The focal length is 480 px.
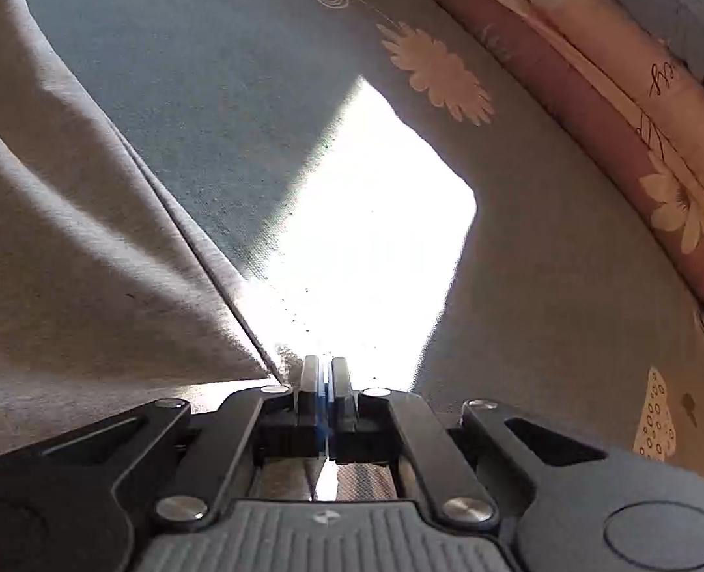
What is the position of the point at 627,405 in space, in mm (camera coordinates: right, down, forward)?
(224, 100, 340)

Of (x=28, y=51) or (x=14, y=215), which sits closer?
(x=14, y=215)

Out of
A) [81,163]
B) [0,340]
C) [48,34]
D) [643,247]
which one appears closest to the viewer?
[0,340]

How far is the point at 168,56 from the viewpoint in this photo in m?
0.28

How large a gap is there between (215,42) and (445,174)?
0.20 metres

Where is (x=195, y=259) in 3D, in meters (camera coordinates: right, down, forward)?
(-0.055, -0.009, 0.165)

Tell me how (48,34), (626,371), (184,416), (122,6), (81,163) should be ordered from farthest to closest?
1. (626,371)
2. (122,6)
3. (48,34)
4. (81,163)
5. (184,416)

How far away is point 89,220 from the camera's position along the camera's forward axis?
0.16 metres

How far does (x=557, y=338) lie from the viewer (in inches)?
13.08

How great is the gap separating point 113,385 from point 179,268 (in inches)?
1.85

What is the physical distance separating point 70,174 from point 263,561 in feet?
0.55

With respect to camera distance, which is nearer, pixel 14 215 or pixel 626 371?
pixel 14 215

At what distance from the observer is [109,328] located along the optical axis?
150mm

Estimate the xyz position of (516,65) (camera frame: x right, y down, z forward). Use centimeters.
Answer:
(22.6, -29.3, 57.8)

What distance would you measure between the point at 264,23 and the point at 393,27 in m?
0.18

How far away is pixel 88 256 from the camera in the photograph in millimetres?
150

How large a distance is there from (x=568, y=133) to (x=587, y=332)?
0.34 meters

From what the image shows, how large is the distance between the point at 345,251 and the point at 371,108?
0.15 m

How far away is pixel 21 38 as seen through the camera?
0.17 meters

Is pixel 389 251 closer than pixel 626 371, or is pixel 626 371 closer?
pixel 389 251

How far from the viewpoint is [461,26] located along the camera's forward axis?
0.59 m

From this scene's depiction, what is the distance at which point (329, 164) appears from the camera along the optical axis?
29.9 cm

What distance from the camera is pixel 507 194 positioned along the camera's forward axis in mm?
398
